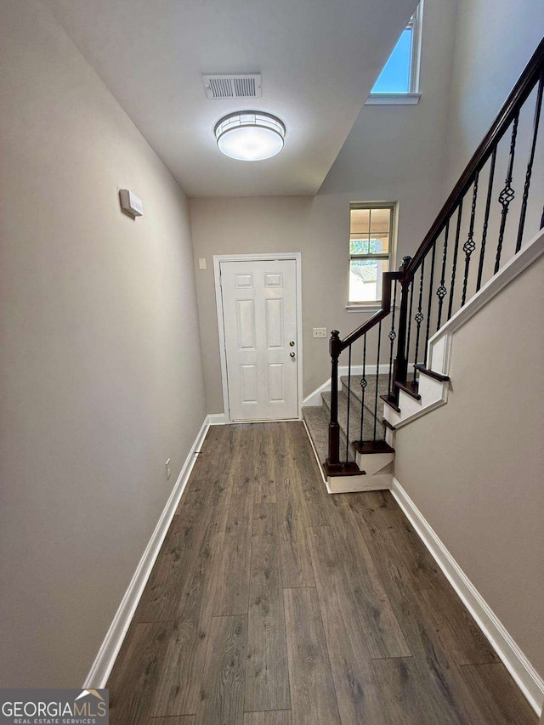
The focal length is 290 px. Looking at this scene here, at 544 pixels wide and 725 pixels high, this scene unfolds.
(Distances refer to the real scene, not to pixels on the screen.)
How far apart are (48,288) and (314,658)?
1827 mm

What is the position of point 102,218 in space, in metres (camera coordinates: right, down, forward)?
(-0.81, -0.69, 1.38)

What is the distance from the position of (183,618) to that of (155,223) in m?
2.40

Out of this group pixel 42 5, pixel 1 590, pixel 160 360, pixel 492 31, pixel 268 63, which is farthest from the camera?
pixel 492 31

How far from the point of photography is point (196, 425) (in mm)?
3119

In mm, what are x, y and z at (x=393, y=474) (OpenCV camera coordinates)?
(965, 894, 2307)

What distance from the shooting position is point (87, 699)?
42.3 inches

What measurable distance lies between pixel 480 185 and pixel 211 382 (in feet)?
11.3

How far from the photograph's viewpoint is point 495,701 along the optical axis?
1.10m

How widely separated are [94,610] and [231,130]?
8.21ft

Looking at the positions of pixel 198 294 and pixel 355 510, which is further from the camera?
pixel 198 294

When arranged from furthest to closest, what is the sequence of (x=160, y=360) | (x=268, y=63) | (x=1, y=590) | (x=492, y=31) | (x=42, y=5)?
(x=492, y=31), (x=160, y=360), (x=268, y=63), (x=42, y=5), (x=1, y=590)

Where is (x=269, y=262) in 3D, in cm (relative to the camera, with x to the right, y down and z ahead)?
(-2, -114, 330)

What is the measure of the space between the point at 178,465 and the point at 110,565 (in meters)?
1.09

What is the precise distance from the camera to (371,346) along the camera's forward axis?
3518 mm

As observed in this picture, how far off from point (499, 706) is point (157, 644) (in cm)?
139

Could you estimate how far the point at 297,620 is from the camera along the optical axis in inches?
54.9

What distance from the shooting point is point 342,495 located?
228 cm

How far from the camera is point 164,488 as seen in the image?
2.06 metres

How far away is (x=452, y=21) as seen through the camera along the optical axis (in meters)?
2.94

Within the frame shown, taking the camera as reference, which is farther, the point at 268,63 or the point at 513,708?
the point at 268,63

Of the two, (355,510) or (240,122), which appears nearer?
(240,122)

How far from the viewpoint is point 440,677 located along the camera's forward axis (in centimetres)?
117
